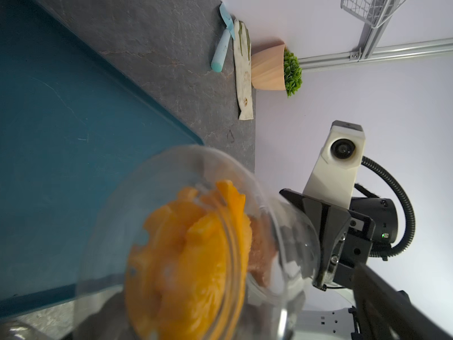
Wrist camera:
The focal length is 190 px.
- Give the lateral move that would center the gripper on the blue tray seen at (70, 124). Answer in cm. Count left as positive.
= +17.1
- 8 cm forward along the gripper axis — would that still leave it short of the blue tray?
= Yep.
- up or down in the cam view to aim at the blue tray
= up
